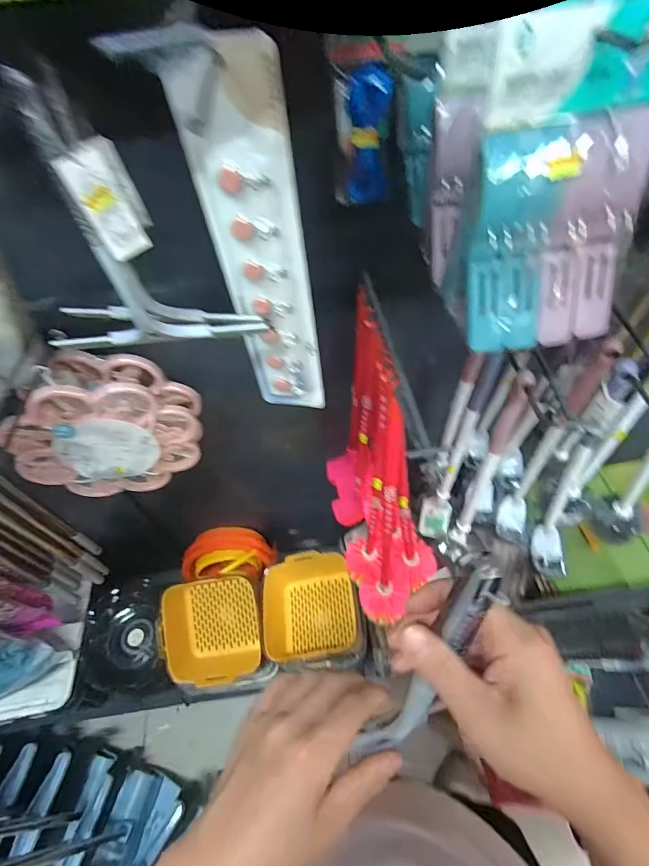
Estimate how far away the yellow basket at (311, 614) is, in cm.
105.7
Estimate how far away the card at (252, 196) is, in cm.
44.0
